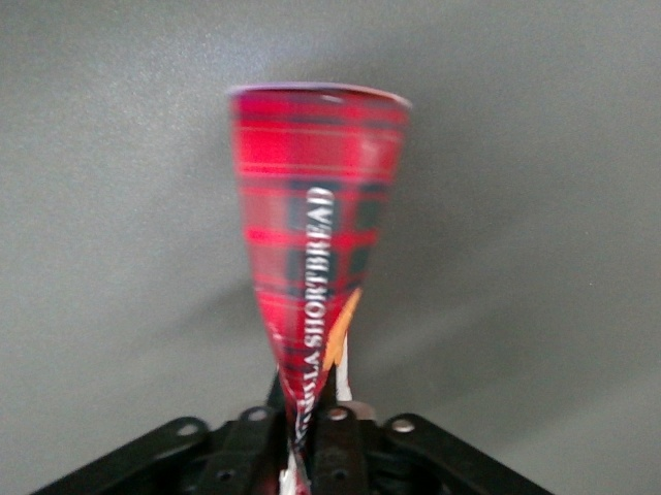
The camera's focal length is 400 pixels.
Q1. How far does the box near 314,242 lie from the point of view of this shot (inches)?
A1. 4.3 inches

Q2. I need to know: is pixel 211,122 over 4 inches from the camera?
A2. yes

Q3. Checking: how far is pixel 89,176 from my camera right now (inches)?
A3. 7.3 inches

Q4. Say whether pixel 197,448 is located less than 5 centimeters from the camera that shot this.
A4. no

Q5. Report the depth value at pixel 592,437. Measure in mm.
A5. 280 millimeters

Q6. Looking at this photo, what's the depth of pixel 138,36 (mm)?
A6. 169 millimeters

